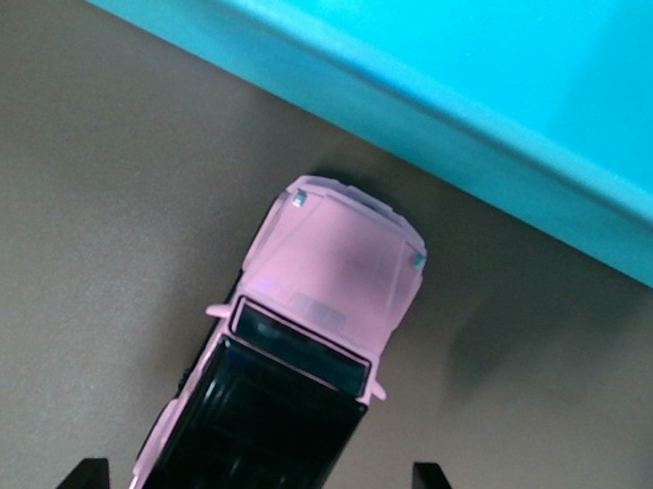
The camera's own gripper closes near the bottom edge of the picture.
How far does the hand have to reach forward to get level with the teal bin seen at (x=509, y=44)?
(A) 3.5 centimetres
(B) 2.1 centimetres
Answer: B
You're trying to reach the teal bin seen at (x=509, y=44). Move left or right?
(A) left
(B) right
Answer: B
Which horizontal and vertical shift centers the end effector on the pink jeep toy seen at (x=331, y=276)?
(A) 2.0 centimetres to the right and 6.4 centimetres down
(B) 2.0 centimetres to the right and 6.4 centimetres up
Answer: B
